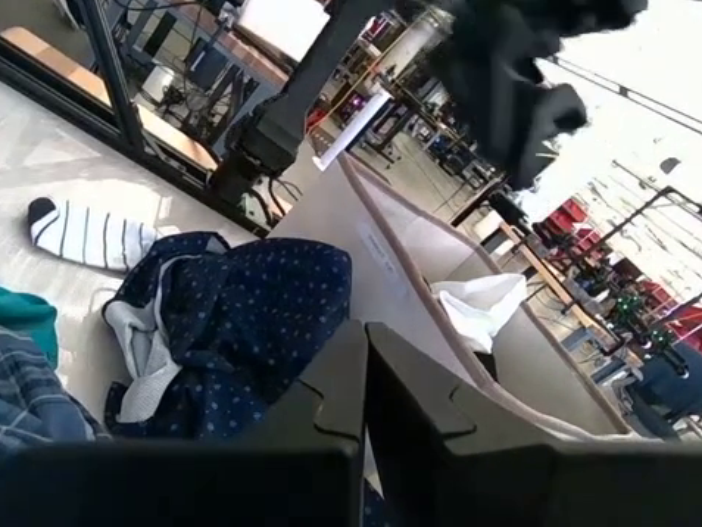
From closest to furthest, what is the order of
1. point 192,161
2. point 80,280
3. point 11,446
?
point 11,446 → point 80,280 → point 192,161

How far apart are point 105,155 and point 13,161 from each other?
5.37 inches

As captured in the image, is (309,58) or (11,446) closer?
(11,446)

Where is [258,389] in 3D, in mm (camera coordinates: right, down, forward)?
(-67, 90, 336)

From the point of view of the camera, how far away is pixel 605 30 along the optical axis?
0.301 meters

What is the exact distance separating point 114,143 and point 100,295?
0.929 feet

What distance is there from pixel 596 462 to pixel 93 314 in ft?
1.421

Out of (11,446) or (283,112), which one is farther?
(283,112)

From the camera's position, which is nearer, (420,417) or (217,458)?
(217,458)

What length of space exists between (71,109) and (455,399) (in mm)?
671

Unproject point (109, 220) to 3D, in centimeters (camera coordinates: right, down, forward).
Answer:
(-26.3, -4.7, 49.8)

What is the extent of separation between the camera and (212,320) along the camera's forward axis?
0.363 metres

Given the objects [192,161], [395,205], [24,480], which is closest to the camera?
[24,480]

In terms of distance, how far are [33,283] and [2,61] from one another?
1.174 ft

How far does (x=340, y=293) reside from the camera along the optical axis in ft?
1.177

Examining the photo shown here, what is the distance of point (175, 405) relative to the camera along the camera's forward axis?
0.317 m

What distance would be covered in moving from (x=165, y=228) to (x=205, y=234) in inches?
4.71

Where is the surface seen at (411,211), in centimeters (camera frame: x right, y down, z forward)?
(7.1, -6.3, 58.2)

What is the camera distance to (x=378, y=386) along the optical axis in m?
0.085

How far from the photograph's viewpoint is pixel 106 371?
1.187 feet

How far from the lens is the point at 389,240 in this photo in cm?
40.0

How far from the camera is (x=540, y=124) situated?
32.1 cm

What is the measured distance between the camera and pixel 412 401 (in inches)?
2.73
